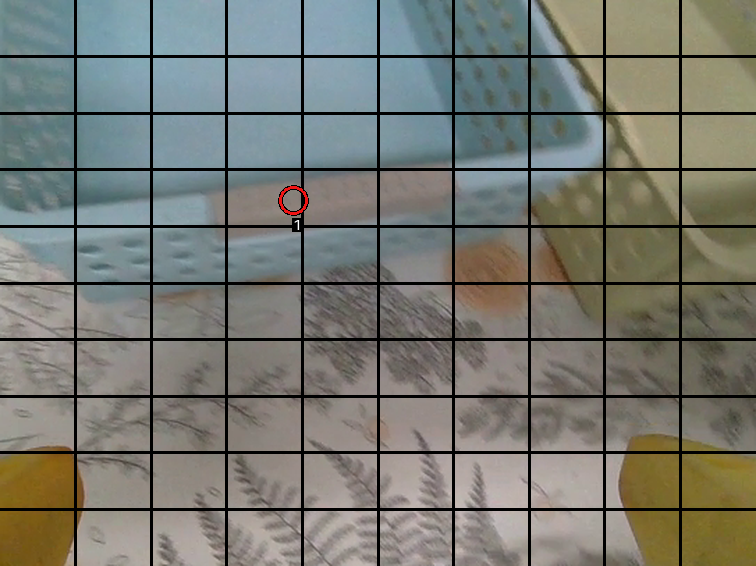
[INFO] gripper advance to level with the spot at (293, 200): 90 millimeters.
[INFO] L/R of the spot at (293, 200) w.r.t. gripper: Left.
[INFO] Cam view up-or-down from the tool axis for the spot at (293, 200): Up.
